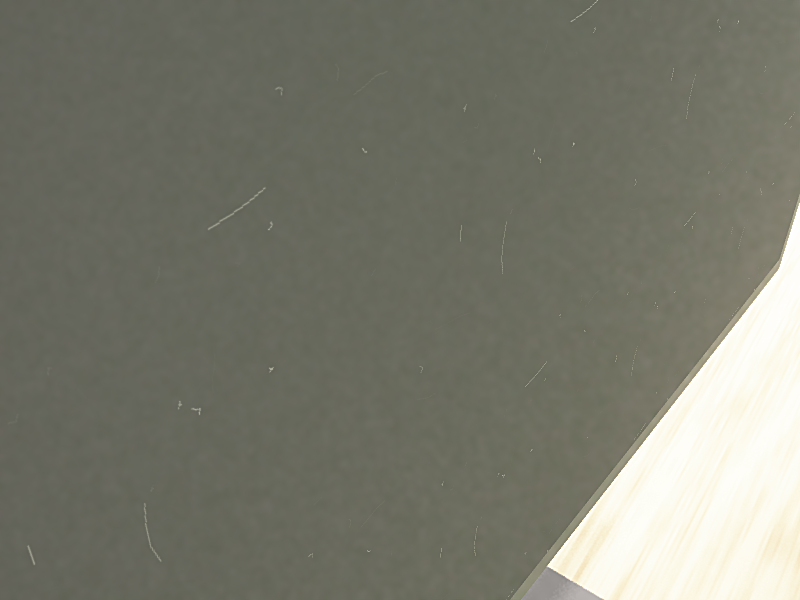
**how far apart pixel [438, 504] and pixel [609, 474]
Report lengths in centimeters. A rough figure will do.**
roughly 15 cm

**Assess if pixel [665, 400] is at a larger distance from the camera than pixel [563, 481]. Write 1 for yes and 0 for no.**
1

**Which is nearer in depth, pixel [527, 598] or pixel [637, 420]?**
Pixel [637, 420] is closer.

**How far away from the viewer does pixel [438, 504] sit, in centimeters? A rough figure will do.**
Estimated at 23 cm.

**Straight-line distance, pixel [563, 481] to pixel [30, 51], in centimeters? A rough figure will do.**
Close to 25 cm.

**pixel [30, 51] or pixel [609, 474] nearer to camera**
Pixel [30, 51] is nearer the lens.

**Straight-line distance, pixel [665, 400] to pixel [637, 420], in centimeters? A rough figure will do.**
Best guess: 3 cm.

